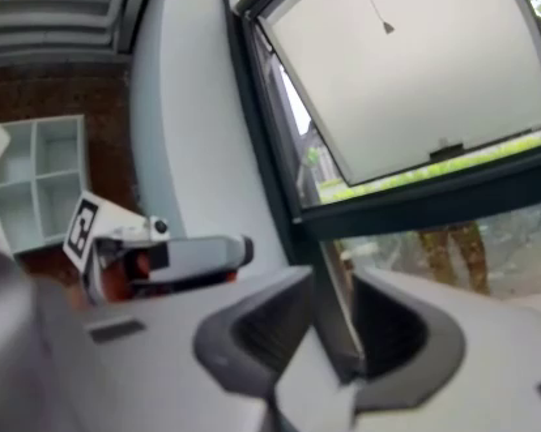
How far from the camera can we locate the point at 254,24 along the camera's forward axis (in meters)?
0.527

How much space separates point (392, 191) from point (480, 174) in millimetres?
175

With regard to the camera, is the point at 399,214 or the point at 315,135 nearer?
the point at 399,214

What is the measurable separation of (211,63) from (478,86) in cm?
82.8

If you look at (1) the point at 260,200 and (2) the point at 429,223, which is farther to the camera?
(1) the point at 260,200

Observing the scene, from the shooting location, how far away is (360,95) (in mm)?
529

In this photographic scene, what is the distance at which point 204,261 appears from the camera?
5.77 inches

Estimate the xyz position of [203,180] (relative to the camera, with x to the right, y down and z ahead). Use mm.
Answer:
(-168, -82, 494)

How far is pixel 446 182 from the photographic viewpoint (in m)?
0.258

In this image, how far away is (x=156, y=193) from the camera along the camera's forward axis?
0.623 meters

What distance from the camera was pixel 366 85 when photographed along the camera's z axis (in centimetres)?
49.3

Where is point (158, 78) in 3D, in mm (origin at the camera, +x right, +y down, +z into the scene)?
(-317, -334, 434)

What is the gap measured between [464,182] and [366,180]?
1.490 feet

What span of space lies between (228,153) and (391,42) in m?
0.594

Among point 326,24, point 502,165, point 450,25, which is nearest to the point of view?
point 502,165

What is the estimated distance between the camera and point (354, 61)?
18.43 inches

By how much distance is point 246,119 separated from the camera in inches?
22.87

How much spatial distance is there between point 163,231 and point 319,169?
0.679 meters

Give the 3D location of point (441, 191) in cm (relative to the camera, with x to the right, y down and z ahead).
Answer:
(29.8, -3.2, 26.3)

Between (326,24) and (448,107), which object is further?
(326,24)

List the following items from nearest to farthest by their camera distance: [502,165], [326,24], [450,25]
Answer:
1. [502,165]
2. [450,25]
3. [326,24]

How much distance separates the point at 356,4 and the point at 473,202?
25.96 inches

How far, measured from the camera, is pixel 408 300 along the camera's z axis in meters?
0.063
